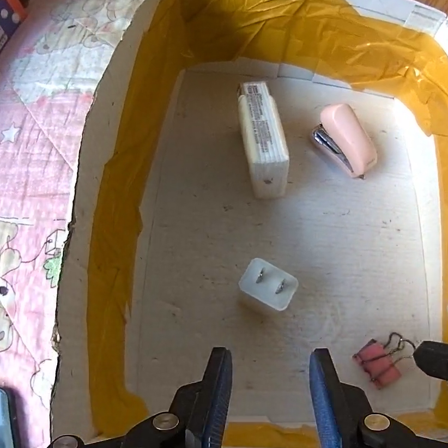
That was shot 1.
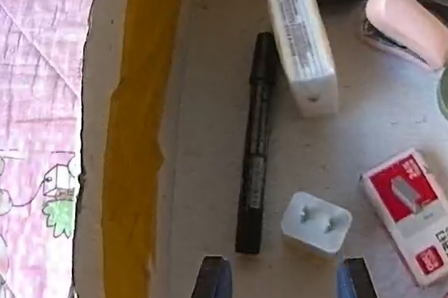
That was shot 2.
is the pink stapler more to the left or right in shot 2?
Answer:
Right.
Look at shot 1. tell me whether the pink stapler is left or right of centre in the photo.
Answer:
Right.
